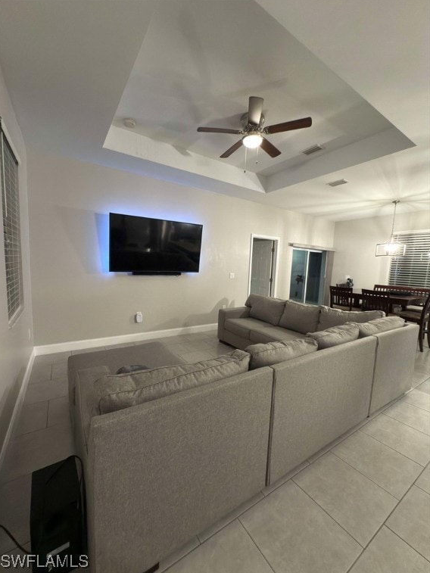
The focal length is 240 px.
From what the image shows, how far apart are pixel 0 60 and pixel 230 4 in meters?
1.67

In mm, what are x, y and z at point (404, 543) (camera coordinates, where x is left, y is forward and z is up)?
(-996, 1232, -1348)

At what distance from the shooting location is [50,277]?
3349 mm

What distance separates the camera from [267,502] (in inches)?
55.6

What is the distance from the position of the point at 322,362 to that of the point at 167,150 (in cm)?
342

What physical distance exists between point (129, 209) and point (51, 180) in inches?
41.3

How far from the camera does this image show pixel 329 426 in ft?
5.80

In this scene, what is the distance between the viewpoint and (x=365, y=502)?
1.44 m

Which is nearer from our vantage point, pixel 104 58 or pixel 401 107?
pixel 104 58

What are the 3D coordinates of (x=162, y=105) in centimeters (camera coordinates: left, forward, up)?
(59, 264, 202)

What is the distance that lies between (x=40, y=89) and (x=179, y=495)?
9.94 ft

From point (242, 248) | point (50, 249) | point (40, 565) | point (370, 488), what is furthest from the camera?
point (242, 248)

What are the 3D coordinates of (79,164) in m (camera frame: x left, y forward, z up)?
(1.95, 3.40, 1.76)

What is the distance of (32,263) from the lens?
3197 millimetres

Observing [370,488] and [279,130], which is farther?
[279,130]

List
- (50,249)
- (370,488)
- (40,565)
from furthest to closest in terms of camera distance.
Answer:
(50,249)
(370,488)
(40,565)

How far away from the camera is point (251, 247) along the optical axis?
5.38 metres

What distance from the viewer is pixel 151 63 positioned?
209cm

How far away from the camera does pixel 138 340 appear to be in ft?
13.5

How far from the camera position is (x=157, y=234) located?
391cm

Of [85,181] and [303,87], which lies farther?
[85,181]

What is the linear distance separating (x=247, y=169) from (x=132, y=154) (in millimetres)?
2065

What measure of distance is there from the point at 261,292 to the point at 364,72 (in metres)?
4.74
